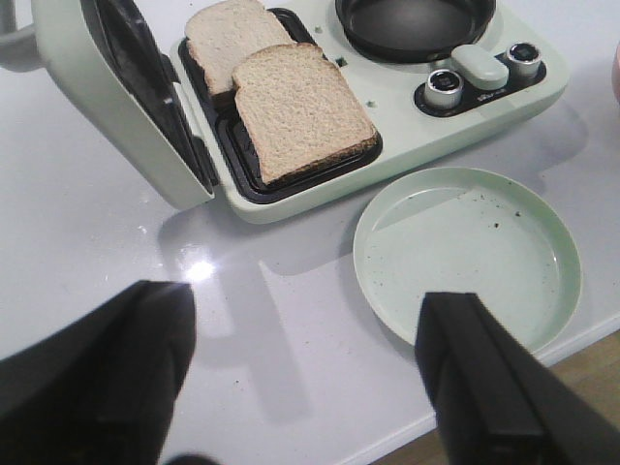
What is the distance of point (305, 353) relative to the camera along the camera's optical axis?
1.270 ft

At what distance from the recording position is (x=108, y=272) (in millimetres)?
442

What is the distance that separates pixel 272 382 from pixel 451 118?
0.275 meters

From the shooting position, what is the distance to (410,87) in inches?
18.04

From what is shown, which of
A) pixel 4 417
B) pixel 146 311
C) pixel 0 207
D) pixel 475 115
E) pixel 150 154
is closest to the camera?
pixel 4 417

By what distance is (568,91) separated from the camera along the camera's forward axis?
0.520 m

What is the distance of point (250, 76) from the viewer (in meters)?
0.428

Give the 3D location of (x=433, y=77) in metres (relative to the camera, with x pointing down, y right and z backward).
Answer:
(-0.121, 0.112, -0.434)

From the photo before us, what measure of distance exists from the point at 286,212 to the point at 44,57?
0.219 meters

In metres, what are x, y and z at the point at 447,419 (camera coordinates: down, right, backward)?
(0.040, 0.026, -0.091)

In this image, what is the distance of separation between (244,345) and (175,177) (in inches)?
6.15

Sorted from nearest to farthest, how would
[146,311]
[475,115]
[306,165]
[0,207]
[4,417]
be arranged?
[4,417] < [146,311] < [306,165] < [475,115] < [0,207]

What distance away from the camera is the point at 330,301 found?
0.409 meters

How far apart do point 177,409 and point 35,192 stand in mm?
283

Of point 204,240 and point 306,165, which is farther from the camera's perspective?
point 204,240

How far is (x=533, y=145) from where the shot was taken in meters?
0.482

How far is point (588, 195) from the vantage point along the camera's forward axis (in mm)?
447

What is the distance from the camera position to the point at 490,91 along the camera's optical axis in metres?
0.445

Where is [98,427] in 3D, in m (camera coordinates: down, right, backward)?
(0.033, -0.032, -0.073)

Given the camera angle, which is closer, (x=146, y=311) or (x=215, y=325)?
(x=146, y=311)

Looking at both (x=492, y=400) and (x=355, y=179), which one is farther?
(x=355, y=179)

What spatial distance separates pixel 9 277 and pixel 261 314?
243 millimetres

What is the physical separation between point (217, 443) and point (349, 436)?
0.098 meters
